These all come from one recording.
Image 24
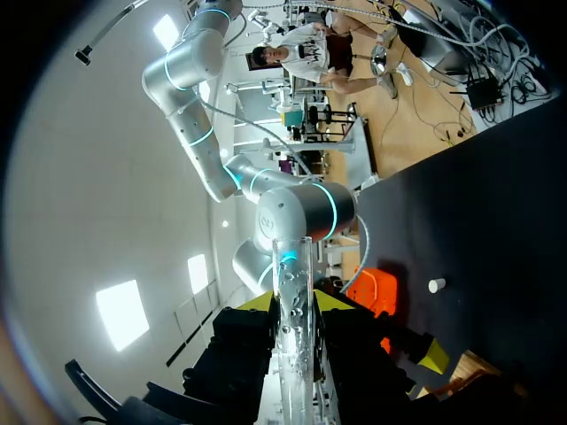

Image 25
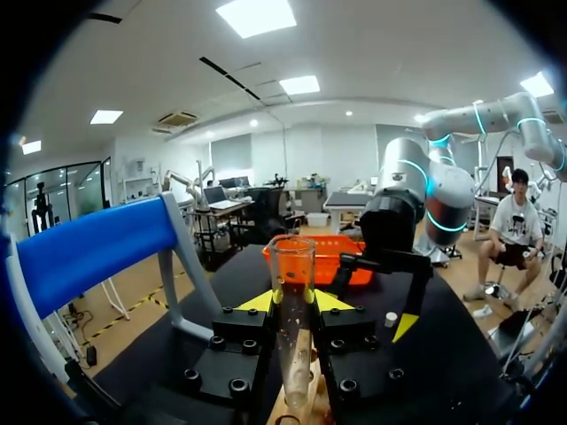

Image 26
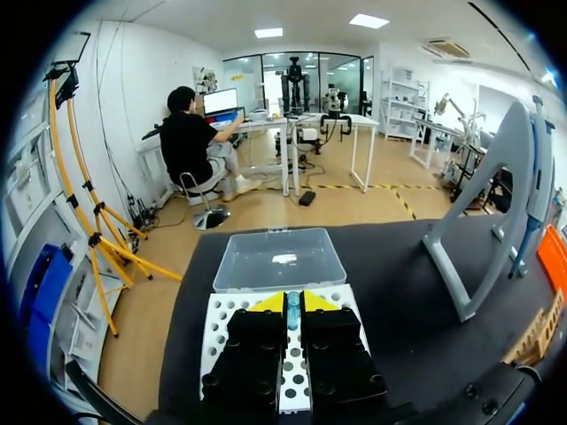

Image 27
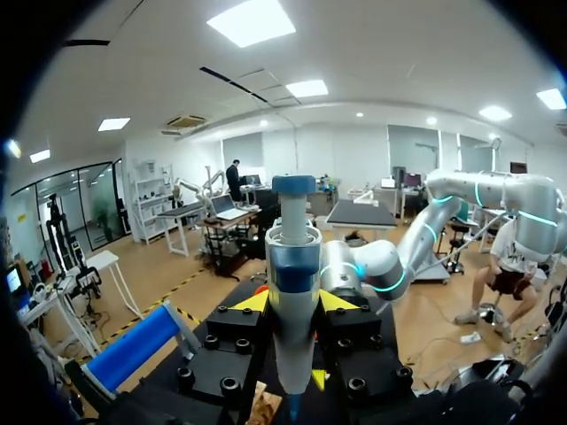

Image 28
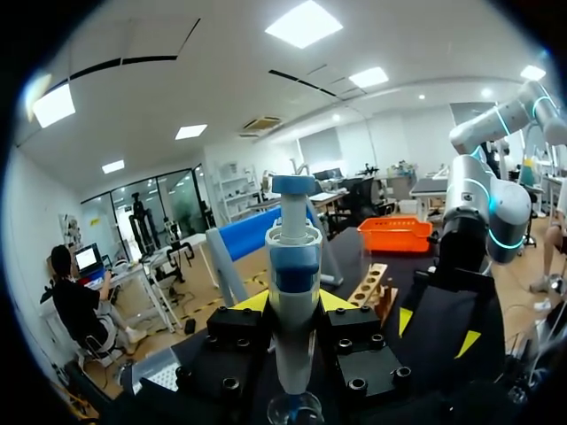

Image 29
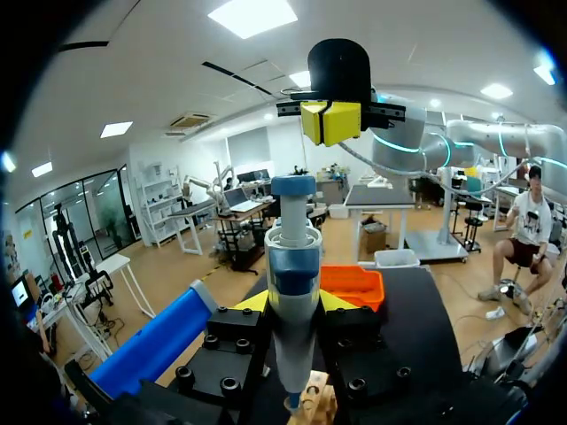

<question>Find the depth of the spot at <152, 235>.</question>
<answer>About 3.58 metres</answer>
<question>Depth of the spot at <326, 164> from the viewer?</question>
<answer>About 4.99 metres</answer>
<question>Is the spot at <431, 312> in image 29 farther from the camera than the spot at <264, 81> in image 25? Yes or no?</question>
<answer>No</answer>
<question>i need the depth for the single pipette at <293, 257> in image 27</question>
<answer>About 0.08 metres</answer>
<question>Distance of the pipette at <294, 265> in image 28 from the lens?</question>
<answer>About 0.09 metres</answer>
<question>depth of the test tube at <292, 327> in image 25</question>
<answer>About 0.10 metres</answer>
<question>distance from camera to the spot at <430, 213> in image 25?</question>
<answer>About 0.31 metres</answer>
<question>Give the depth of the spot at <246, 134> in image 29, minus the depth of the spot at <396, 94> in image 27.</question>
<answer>3.19 metres</answer>
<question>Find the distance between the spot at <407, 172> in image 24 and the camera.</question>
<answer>About 0.33 metres</answer>
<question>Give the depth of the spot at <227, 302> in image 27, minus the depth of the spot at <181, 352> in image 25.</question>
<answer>0.48 metres</answer>
